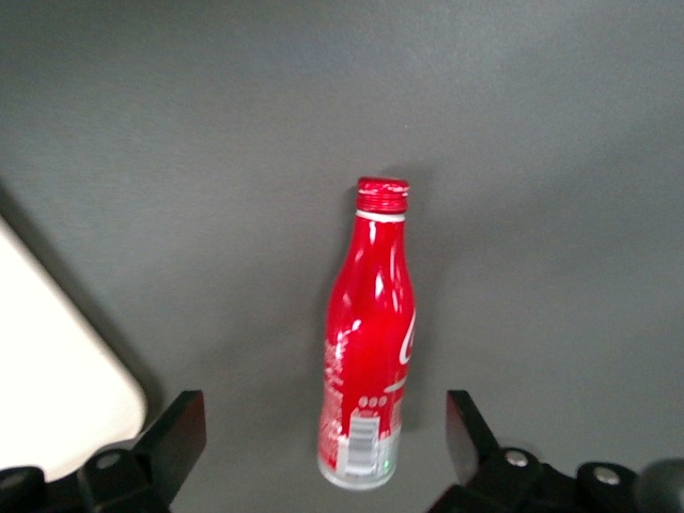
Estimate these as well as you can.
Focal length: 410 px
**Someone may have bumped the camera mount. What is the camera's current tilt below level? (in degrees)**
75 degrees

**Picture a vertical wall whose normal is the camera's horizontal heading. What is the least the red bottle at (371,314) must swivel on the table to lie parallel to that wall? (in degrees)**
86 degrees

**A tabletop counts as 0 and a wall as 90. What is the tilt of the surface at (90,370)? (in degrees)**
2 degrees

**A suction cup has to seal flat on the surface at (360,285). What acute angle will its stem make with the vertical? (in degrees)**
29 degrees

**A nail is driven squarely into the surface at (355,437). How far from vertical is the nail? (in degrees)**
7 degrees

